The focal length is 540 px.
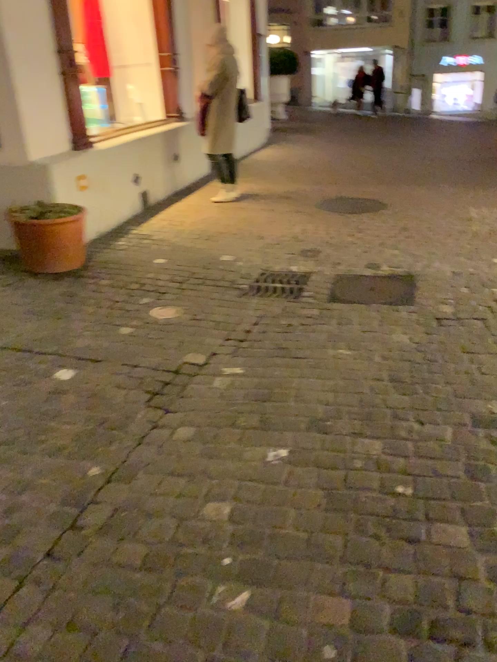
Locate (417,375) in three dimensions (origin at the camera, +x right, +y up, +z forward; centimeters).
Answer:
(76, -23, 244)

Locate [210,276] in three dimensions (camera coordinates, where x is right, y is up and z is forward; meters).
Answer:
(-0.26, 0.33, 3.79)

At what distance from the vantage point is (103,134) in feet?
15.4

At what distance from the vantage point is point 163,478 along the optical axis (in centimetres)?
191

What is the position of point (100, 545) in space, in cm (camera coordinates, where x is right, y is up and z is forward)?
(-44, -67, 165)

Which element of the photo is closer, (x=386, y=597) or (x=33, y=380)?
(x=386, y=597)

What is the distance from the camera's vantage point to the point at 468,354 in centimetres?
264

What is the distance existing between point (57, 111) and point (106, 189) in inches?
27.0

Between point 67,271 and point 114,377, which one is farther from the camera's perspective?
point 67,271

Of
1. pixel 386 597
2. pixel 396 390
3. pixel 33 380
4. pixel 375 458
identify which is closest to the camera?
pixel 386 597

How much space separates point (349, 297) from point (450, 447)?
1528 mm

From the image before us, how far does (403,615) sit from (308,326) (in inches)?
71.5

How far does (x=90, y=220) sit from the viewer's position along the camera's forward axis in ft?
14.4

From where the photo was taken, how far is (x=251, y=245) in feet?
14.3

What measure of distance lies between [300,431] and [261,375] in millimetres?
487

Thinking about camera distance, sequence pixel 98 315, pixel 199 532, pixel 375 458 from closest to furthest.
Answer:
pixel 199 532, pixel 375 458, pixel 98 315

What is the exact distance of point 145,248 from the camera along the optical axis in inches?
171

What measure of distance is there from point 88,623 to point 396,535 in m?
0.88

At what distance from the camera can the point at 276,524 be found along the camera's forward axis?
5.47 feet

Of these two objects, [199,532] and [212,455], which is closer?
[199,532]

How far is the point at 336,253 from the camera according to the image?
420 cm

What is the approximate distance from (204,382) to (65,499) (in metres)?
0.86

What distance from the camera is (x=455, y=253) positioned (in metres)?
4.14
